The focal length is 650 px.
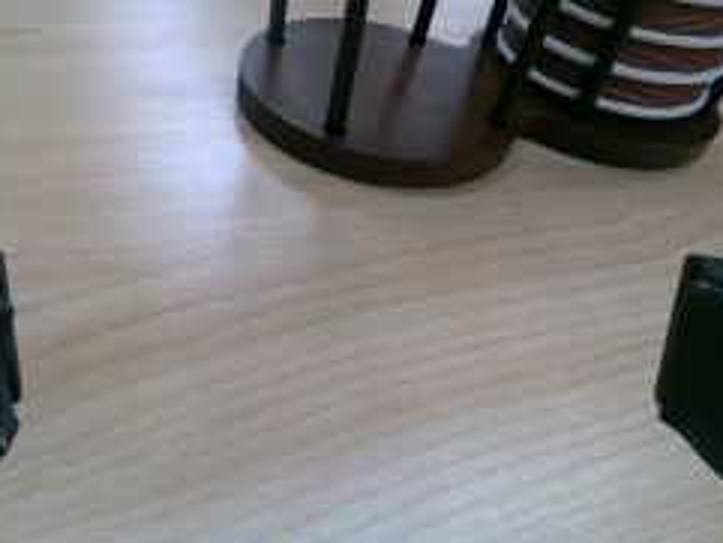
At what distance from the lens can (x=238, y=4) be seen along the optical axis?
0.304 metres

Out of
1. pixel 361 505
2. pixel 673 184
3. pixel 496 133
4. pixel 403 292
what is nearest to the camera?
pixel 361 505

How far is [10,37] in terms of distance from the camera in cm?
23.7

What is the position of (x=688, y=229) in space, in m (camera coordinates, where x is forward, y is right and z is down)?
(0.241, 0.111, -0.015)

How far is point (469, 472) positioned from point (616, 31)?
0.166 meters

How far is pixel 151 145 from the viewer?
20.6 centimetres

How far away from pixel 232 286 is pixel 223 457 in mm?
50

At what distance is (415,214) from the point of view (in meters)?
0.211

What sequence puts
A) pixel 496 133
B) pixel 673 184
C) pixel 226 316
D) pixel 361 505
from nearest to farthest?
pixel 361 505
pixel 226 316
pixel 496 133
pixel 673 184

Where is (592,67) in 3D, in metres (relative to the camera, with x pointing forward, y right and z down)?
(0.249, 0.083, -0.074)

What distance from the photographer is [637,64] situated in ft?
0.801

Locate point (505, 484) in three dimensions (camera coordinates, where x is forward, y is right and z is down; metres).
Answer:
(0.146, 0.030, 0.046)

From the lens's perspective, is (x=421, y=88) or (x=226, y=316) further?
(x=421, y=88)

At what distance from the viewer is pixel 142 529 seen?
118mm

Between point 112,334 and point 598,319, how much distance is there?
133mm

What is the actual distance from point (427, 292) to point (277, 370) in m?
0.053

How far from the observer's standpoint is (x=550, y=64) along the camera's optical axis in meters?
0.256

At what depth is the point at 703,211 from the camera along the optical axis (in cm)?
25.3

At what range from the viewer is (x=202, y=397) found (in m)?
0.142

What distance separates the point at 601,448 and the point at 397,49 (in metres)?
0.178

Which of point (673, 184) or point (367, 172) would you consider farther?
point (673, 184)

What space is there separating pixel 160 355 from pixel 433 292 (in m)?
0.078

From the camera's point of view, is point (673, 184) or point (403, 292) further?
point (673, 184)
